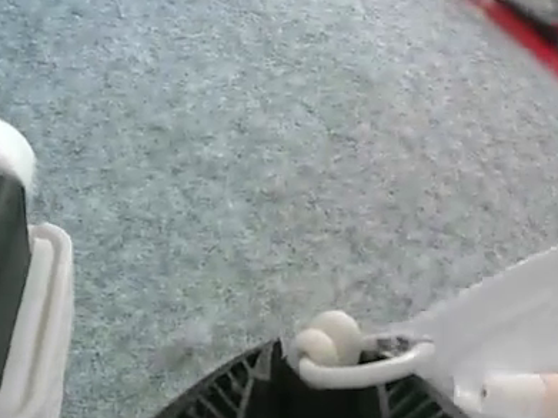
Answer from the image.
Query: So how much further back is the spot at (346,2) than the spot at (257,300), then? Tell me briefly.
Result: Just about 132 millimetres.
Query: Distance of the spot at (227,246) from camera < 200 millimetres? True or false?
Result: False
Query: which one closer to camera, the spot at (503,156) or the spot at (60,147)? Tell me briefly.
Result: The spot at (60,147), it seems.
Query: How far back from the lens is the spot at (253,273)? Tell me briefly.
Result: The camera is 268 millimetres from the spot at (253,273).
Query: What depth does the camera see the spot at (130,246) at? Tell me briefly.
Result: 265 millimetres or so.
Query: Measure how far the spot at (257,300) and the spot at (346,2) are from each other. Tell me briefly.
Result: Around 215 millimetres.
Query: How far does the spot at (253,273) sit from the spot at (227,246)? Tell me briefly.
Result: Around 16 millimetres.
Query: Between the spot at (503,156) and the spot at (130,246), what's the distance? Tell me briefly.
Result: Around 203 millimetres, point to point.
